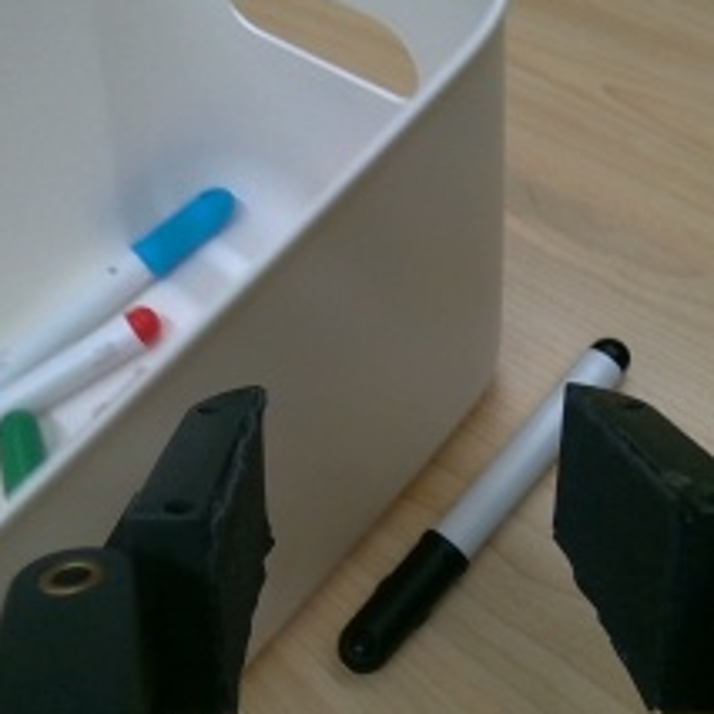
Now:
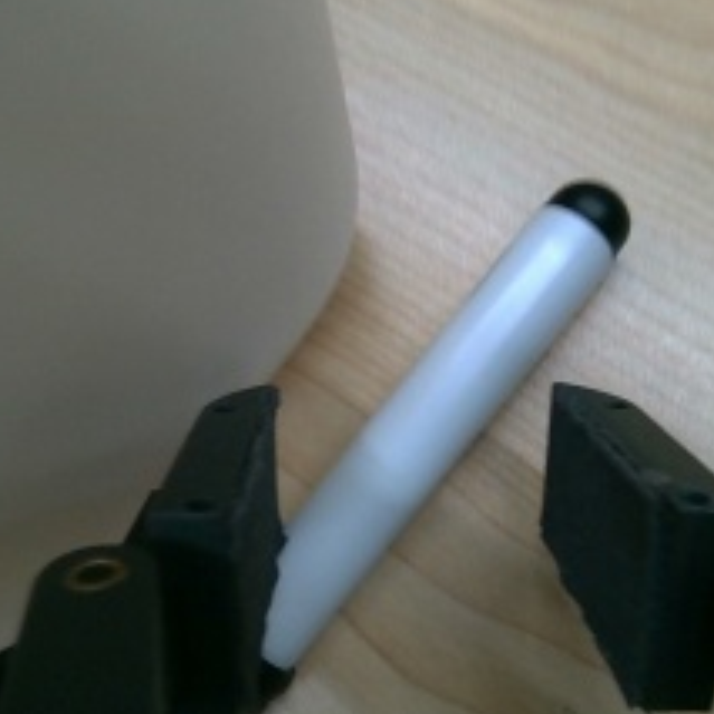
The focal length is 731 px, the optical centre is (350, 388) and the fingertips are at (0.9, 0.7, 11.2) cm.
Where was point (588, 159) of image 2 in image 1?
[609, 326]
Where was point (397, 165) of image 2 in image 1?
[510, 327]
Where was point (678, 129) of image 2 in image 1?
[657, 314]
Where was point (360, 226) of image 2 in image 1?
[492, 360]
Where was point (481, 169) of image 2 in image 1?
[552, 329]
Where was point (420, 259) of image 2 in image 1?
[524, 377]
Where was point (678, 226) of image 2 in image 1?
[658, 361]
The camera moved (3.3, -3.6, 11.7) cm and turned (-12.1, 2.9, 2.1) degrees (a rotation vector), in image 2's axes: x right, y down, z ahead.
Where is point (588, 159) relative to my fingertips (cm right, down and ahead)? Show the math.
Same point in image 1: (609, 326)
Lens distortion: small
Without the rotation = (609, 326) rotated by (12.1, -2.9, -2.1) degrees = (573, 158)
Shift in x = 573 - 588 = -15 px
Pixels from centre = 573 - 350 = 223 px
Depth = (focal length * move right - pixels from centre * move ahead) / shift = (731 * 3.3 - 223 * 11.7) / (-15) = (2412.3 - 2609.1) / (-15) = -196.8 / (-15) = 13.1 cm
Right of the camera = (x - centre x) * depth / focal length = (588 - 350) * 13.1 / 731 = 4.3 cm
Down from the camera = (y - centre y) * depth / focal length = (159 - 388) * 13.1 / 731 = -4.1 cm
From the fingertips = (right, down, depth) - fingertips = (4.3, -4.1, 13.1) - (0.9, 0.7, 11.2) = (3.4, -4.8, 1.9) cm
Between the fingers? no
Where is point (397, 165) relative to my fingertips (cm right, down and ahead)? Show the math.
Same point in image 1: (510, 327)
Lens distortion: small
Without the rotation = (510, 327) rotated by (12.1, -2.9, -2.1) degrees = (472, 162)
Shift in x = 472 - 397 = 75 px
Pixels from centre = 472 - 350 = 122 px
Depth = (focal length * move right - pixels from centre * move ahead) / shift = (731 * 3.3 - 122 * 11.7) / 75 = (2412.3 - 1427.4) / 75 = 984.9 / 75 = 13.1 cm
Right of the camera = (x - centre x) * depth / focal length = (397 - 350) * 13.1 / 731 = 0.8 cm
Down from the camera = (y - centre y) * depth / focal length = (165 - 388) * 13.1 / 731 = -4.0 cm
From the fingertips = (right, down, depth) - fingertips = (0.8, -4.0, 13.1) - (0.9, 0.7, 11.2) = (-0.1, -4.7, 1.9) cm
Between the fingers? no
